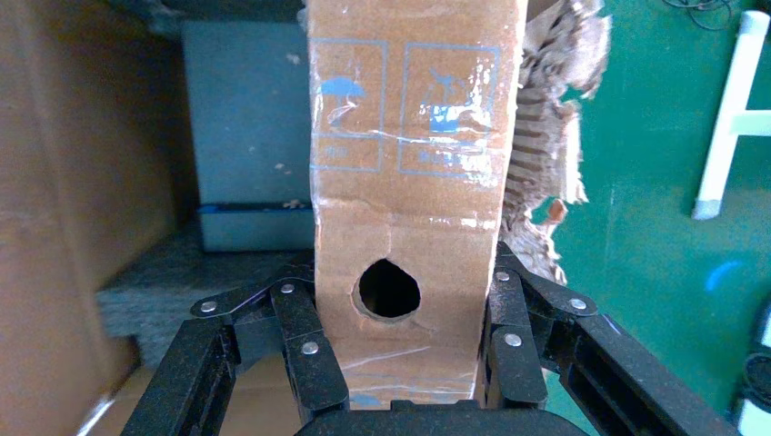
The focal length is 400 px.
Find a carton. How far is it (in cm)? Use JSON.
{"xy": [415, 59], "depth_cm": 9.4}
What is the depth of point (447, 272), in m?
0.109
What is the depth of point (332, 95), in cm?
9.7
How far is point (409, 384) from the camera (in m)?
0.121
